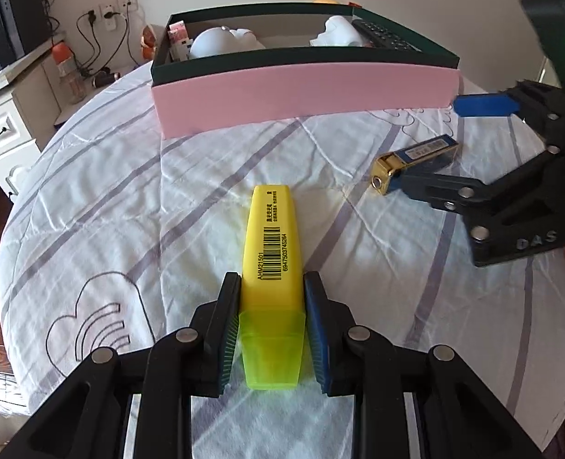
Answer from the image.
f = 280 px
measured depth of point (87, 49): 84 cm.
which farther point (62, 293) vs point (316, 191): Point (316, 191).
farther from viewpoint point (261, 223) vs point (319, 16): Point (319, 16).
